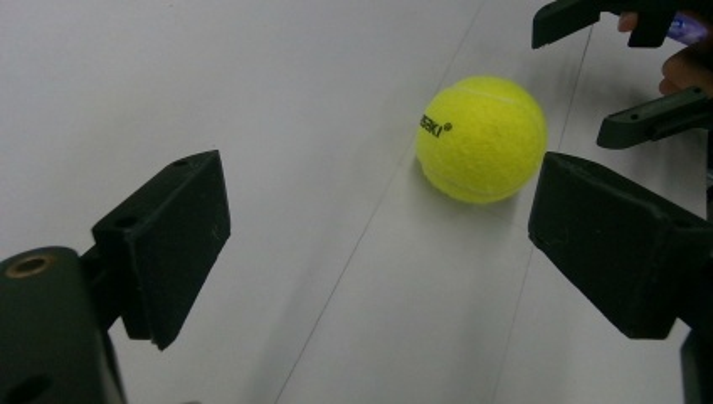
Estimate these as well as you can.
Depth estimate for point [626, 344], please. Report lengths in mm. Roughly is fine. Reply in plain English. Seen from the camera, point [626, 344] lies at a depth of 199 mm.
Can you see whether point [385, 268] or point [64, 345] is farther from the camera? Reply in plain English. Of point [385, 268] and point [64, 345], the one sitting further away is point [385, 268].
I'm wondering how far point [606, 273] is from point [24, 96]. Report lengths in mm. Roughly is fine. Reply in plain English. The estimated distance from point [606, 273] to point [24, 96] is 277 mm.
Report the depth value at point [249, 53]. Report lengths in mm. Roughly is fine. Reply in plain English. The camera sees point [249, 53] at a depth of 241 mm.
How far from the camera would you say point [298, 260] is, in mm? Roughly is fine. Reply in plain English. From the lens, point [298, 260] is about 187 mm away.
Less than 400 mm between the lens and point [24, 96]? yes
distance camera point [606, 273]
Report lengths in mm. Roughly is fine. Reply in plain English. The range from the camera to point [606, 273] is 75 mm.
